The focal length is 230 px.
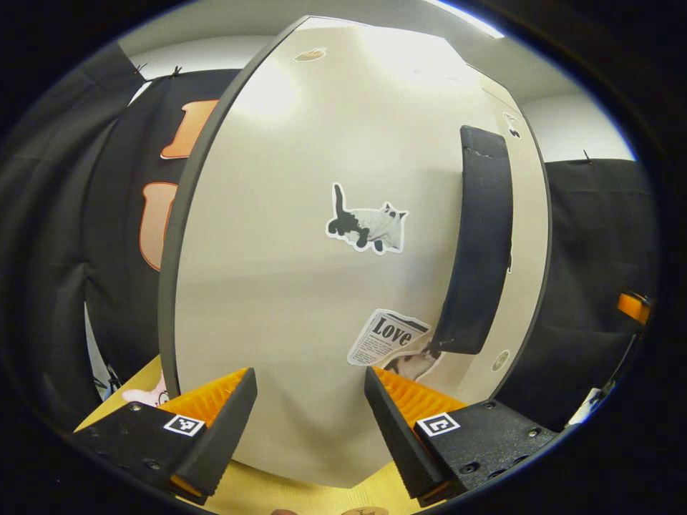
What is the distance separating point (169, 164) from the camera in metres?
0.415

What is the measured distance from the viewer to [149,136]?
0.376 m

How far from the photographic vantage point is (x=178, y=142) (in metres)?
0.416

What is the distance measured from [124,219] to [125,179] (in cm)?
13.1

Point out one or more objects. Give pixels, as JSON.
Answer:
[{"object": "dark vertical handle", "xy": [481, 243]}, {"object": "newspaper sticker", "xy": [388, 336]}, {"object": "cat sticker", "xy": [367, 224]}]

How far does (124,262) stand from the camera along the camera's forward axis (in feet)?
1.242

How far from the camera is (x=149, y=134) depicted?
375mm

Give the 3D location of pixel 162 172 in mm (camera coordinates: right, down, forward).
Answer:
(-448, -253, 409)

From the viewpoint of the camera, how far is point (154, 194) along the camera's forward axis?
16.02 inches

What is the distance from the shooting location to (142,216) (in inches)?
15.66

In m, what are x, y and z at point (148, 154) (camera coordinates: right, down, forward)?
(-0.505, -0.323, 0.383)

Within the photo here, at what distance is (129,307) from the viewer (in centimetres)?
37.7
